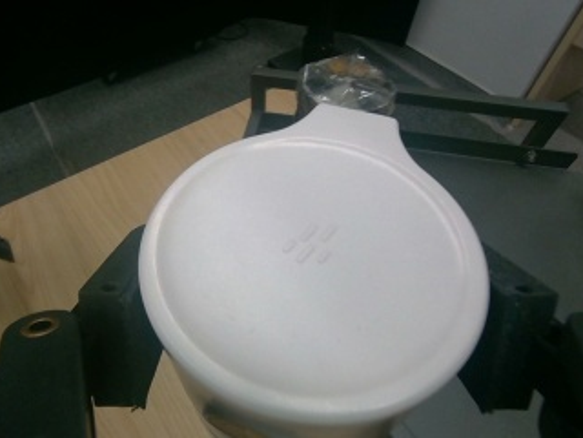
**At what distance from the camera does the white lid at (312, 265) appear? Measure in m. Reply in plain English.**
Depth: 0.079 metres.

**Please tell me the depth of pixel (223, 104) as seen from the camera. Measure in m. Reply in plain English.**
I'd estimate 1.576 metres.

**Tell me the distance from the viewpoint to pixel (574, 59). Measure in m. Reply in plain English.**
That's 1.510 metres.

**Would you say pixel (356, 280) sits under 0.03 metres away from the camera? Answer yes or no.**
no

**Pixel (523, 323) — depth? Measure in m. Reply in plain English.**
The depth is 0.078 metres.

